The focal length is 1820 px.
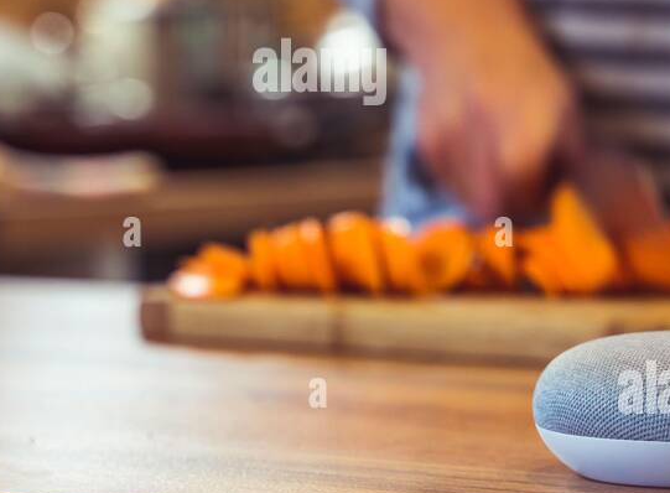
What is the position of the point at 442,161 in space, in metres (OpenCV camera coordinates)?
(0.07, -0.05, 1.10)

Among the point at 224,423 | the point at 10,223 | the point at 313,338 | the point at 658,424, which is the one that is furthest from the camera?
the point at 10,223

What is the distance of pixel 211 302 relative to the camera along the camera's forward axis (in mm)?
973

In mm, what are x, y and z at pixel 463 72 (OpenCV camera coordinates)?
(76, -103, 1072)

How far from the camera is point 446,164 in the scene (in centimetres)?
110

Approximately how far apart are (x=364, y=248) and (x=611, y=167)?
203mm

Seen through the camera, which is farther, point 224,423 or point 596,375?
point 224,423

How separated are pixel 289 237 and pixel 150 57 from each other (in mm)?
1869

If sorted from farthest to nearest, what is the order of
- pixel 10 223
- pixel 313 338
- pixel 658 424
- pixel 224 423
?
1. pixel 10 223
2. pixel 313 338
3. pixel 224 423
4. pixel 658 424

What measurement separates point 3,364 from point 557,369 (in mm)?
345

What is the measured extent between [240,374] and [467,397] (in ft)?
0.40

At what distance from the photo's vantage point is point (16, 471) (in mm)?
612

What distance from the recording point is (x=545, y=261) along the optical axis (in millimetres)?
953

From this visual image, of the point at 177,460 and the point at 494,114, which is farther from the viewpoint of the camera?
the point at 494,114

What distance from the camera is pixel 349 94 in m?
2.91

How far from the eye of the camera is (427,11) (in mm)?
1107

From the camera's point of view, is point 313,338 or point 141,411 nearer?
point 141,411

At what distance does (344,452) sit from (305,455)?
1cm

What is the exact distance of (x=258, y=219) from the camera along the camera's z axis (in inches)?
90.2

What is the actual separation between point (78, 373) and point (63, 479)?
25cm

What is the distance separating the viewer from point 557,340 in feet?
2.89

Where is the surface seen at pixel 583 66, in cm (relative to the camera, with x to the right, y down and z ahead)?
(16, -12, 119)

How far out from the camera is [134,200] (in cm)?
212
